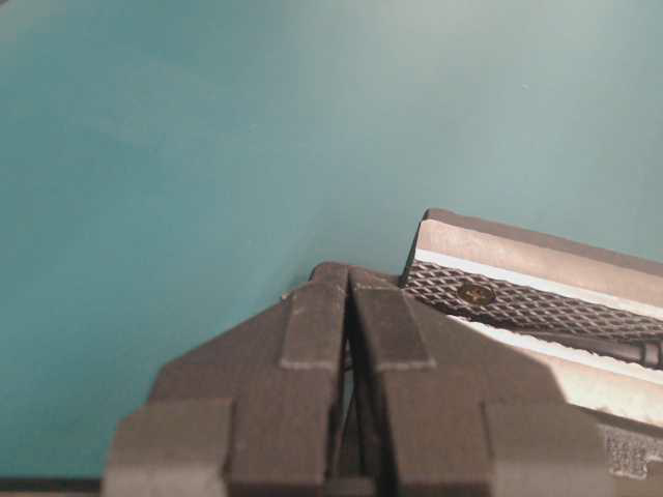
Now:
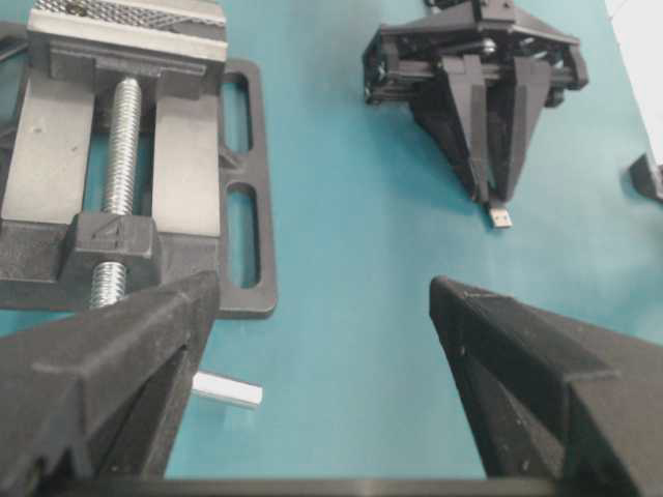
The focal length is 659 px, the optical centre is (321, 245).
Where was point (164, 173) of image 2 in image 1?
out of view
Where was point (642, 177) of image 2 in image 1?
out of view
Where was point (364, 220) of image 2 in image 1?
out of view
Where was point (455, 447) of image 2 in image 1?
out of view
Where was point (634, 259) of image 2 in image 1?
out of view
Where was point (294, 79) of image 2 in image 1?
out of view
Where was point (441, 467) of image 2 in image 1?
out of view
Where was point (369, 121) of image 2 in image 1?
out of view
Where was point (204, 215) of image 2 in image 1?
out of view
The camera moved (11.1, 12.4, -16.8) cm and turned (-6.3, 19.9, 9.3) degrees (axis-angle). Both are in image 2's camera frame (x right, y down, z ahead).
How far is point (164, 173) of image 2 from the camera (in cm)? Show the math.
In image 1: out of view, so can't triangulate
Depth ≈ 34.6 cm
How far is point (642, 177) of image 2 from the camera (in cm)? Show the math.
In image 1: out of view, so can't triangulate
Depth ≈ 51.0 cm
